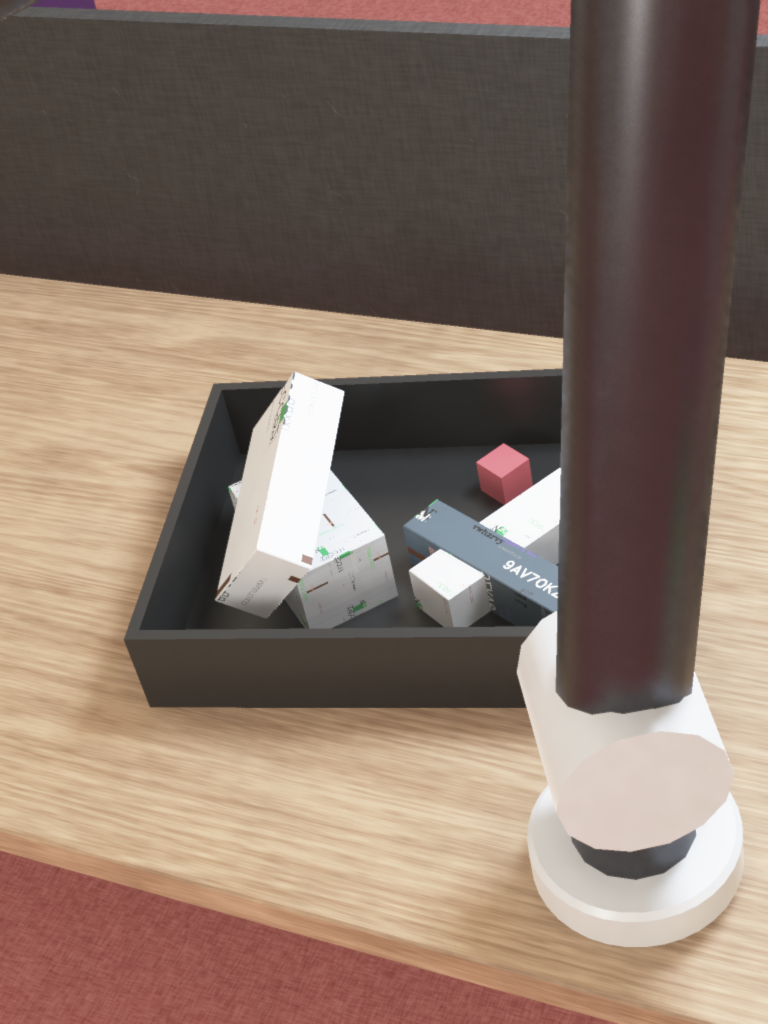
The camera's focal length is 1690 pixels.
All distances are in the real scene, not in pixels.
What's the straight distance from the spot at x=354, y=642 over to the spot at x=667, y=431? 43 centimeters
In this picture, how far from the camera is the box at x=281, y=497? 125 centimeters
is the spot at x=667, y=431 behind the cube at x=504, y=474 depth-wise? no
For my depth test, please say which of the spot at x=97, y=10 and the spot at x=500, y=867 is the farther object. the spot at x=97, y=10
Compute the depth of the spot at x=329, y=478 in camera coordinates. 134 centimeters
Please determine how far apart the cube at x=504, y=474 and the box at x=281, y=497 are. 21 centimeters
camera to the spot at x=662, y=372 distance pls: 80 centimeters
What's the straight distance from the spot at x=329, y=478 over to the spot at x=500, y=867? 36 centimeters
